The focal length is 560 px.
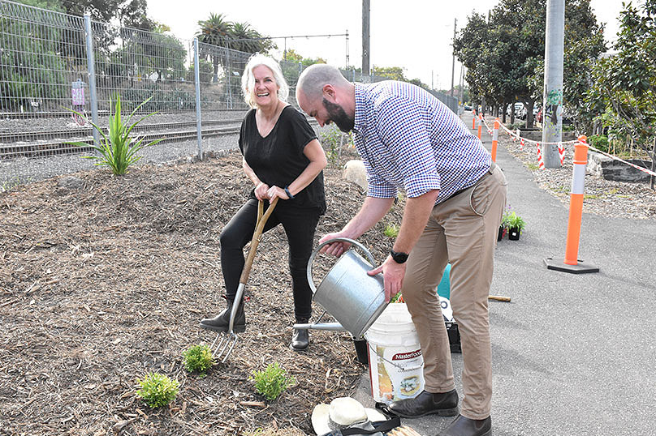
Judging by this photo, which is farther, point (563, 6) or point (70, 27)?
point (563, 6)

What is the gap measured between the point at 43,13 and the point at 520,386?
7.33 m

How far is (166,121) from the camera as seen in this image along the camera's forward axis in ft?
32.2

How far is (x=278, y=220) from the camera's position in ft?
12.8

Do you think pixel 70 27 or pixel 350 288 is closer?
pixel 350 288

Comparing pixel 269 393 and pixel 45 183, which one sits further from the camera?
pixel 45 183

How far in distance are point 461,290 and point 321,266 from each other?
297cm

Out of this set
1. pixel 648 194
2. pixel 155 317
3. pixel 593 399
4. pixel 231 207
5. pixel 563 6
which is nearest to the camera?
pixel 593 399

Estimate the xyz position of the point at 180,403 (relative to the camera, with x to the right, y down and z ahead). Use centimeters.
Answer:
(-78, 99, 299)

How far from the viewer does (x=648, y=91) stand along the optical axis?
10430mm

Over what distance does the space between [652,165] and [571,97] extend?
7532 millimetres

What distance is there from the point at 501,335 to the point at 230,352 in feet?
7.01

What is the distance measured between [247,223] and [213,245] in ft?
7.36

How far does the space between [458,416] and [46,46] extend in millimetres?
7245

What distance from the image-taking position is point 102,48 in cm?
842

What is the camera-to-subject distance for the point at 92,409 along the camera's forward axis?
113 inches

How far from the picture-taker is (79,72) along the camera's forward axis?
7.98m

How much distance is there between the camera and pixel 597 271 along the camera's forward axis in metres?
6.07

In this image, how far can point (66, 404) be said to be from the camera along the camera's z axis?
9.50 feet

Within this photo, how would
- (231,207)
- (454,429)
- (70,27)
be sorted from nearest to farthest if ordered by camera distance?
(454,429)
(231,207)
(70,27)

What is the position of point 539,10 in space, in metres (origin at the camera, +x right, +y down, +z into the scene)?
(10.50, -10.30, 27.94)

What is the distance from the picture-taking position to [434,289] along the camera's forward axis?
10.3 feet

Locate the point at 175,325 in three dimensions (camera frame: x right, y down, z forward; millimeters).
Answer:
(-1072, 757, 3973)
